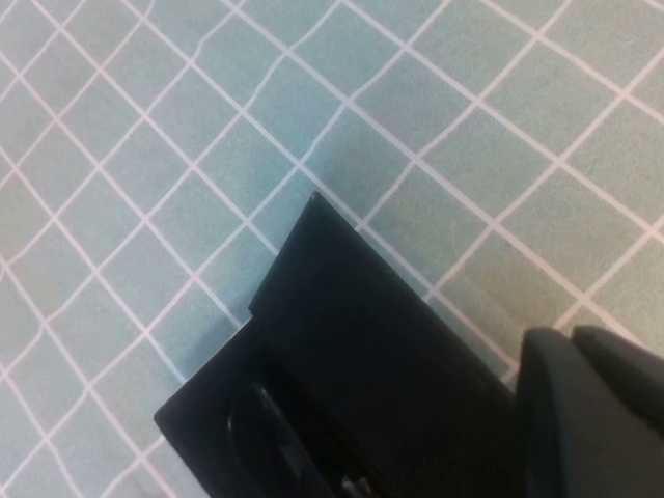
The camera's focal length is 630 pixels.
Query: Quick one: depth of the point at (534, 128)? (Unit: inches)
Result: Around 11.2 in.
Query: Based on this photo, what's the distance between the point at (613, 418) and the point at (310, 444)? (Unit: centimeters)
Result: I'd say 20.8 cm.
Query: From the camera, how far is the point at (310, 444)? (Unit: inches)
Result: 10.5 in or so.
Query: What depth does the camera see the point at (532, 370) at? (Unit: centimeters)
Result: 10.8 cm or so.
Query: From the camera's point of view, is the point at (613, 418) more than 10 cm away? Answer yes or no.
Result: no
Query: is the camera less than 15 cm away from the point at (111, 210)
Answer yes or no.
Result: no
